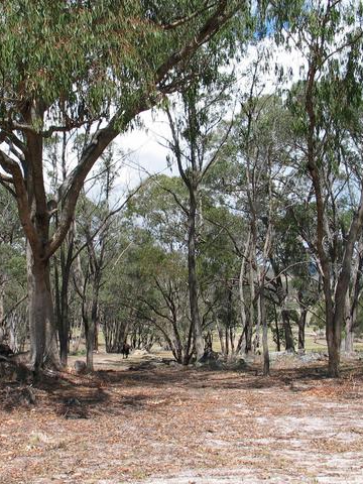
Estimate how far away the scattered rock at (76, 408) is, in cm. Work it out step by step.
Edges: (62, 409), (87, 409)
Actual size: about 35.8 cm
Apparent size = 87 - 62 = 25 px
Focal length: about 610 px
Depth = focal length * actual size / apparent size = 610 * 35.8 / 25 = 873.5 cm
